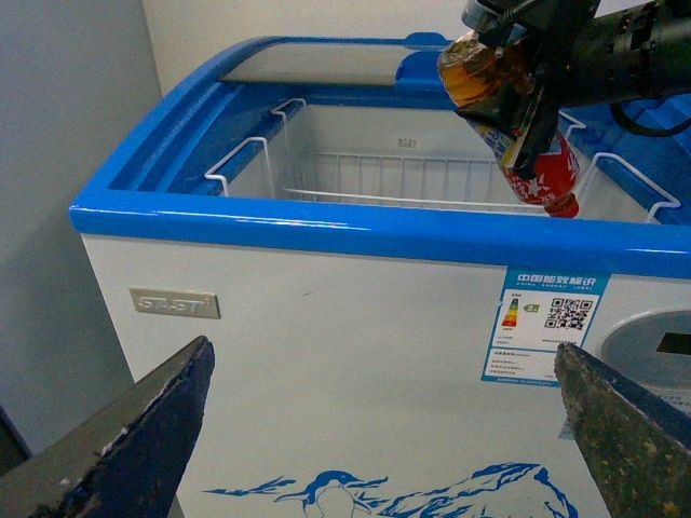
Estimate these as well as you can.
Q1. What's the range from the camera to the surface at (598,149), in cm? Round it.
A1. About 51 centimetres from the camera.

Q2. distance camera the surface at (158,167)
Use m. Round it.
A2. It's about 0.36 metres away.

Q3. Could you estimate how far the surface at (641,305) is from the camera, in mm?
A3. 282 millimetres or so.

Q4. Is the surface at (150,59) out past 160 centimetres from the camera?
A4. No.

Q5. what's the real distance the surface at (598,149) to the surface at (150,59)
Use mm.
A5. It's about 770 millimetres.

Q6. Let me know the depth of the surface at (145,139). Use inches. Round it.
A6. Somewhere near 15 inches.

